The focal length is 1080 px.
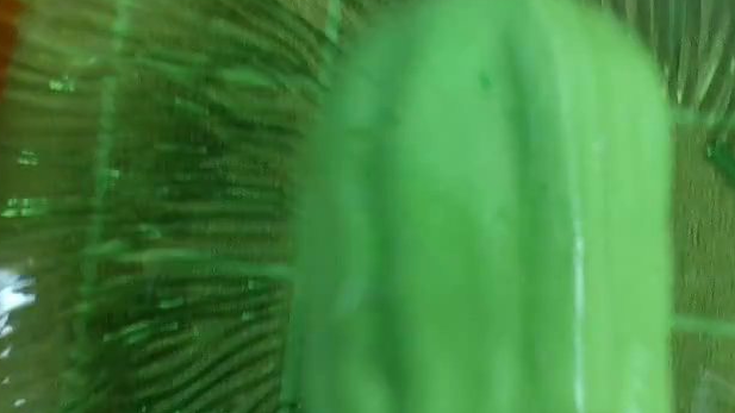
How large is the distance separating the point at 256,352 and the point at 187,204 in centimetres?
3.5

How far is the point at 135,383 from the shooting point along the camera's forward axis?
0.232 m

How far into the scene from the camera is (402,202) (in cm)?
18.1

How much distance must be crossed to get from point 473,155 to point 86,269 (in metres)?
0.095

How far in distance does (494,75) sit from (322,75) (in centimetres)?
6.1

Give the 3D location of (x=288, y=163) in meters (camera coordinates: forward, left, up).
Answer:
(0.231, 0.017, 0.009)

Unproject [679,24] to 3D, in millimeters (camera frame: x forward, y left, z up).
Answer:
(214, -62, 36)

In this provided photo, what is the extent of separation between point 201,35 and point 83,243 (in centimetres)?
5.0

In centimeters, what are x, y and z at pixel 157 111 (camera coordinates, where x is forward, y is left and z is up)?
(23.0, 4.4, 2.0)

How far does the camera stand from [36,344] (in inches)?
8.84

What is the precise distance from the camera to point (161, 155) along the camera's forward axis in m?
0.232

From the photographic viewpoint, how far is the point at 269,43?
229 mm

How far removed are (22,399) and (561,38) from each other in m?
0.129

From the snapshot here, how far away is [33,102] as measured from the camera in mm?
221

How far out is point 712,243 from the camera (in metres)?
0.211

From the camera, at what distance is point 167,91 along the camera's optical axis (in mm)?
229

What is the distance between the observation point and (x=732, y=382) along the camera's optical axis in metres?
0.207
